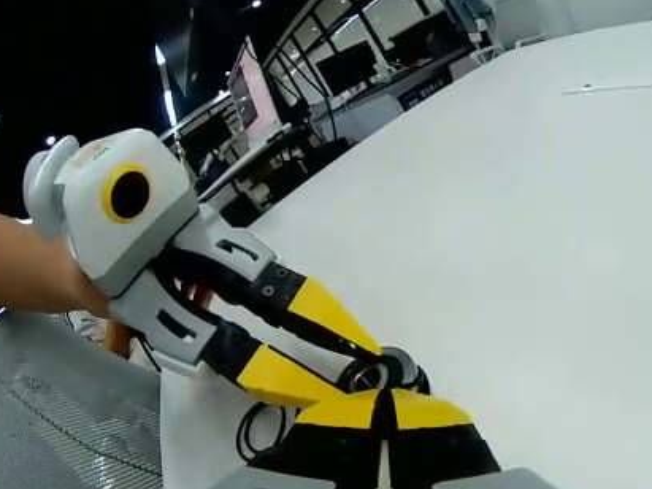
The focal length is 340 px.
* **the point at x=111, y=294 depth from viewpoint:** 0.151 m
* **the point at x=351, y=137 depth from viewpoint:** 2.527 m
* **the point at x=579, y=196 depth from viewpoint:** 0.170 m
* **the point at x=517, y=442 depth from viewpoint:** 0.090 m
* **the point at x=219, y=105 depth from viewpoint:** 4.624 m
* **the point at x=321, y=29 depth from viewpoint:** 4.107 m
